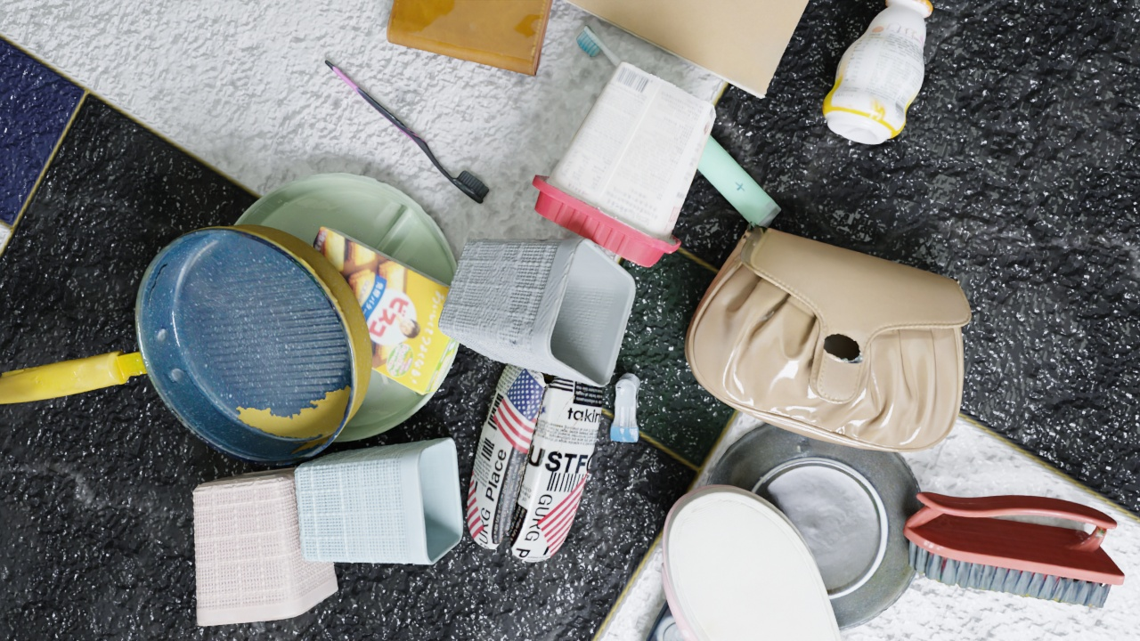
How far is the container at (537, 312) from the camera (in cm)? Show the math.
Edge pixels: (454, 275), (627, 324)
Real span across the line of sight ~ 13.6 cm
Apparent span = sqrt((627 - 454)**2 + (324 - 275)**2) = 180 px
Focal length ~ 820 px
Depth = focal length * real span / apparent span = 820 * 13.6 / 180 = 62.0 cm
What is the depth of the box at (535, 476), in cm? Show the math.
Edge pixels: (563, 379), (518, 559)
Real span across the line of sight ~ 15.4 cm
Apparent span = sqrt((563 - 518)**2 + (559 - 379)**2) = 186 px
Depth = focal length * real span / apparent span = 820 * 15.4 / 186 = 67.9 cm
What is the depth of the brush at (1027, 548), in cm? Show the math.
Edge pixels: (903, 532), (1116, 565)
Real span across the line of sight ~ 16.2 cm
Apparent span = sqrt((1116 - 903)**2 + (565 - 532)**2) = 216 px
Depth = focal length * real span / apparent span = 820 * 16.2 / 216 = 61.5 cm
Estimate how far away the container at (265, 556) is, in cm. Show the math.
Edge pixels: (265, 471), (265, 621)
Real span across the line of sight ~ 12.6 cm
Apparent span = 621 - 471 = 150 px
Depth = focal length * real span / apparent span = 820 * 12.6 / 150 = 68.9 cm
